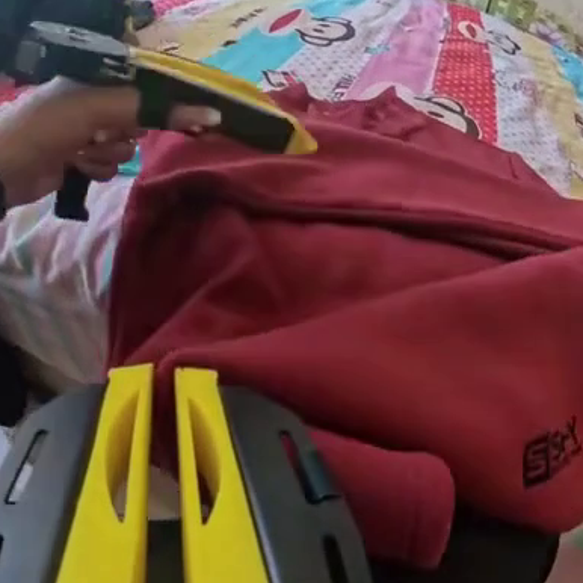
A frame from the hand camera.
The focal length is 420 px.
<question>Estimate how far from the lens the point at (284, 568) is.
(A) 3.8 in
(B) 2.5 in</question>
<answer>B</answer>
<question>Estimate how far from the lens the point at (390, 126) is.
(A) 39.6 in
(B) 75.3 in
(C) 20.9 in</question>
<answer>C</answer>
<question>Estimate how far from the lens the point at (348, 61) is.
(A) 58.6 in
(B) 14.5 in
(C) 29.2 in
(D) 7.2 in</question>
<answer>C</answer>
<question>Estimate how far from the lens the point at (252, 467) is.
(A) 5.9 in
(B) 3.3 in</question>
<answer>B</answer>
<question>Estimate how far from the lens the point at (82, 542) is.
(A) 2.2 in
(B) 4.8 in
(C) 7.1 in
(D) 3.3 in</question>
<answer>A</answer>
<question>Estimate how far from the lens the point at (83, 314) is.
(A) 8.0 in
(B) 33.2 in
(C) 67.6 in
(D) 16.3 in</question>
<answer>D</answer>
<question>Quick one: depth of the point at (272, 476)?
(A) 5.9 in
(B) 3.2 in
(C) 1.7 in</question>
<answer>B</answer>
